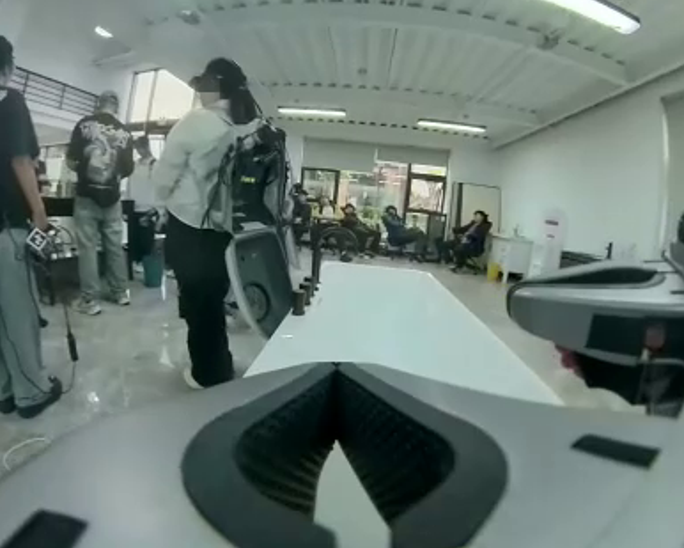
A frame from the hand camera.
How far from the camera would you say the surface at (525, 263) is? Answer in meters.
4.28

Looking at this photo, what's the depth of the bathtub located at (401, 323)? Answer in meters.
1.02

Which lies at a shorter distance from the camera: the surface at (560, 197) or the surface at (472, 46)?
surface at (472, 46)

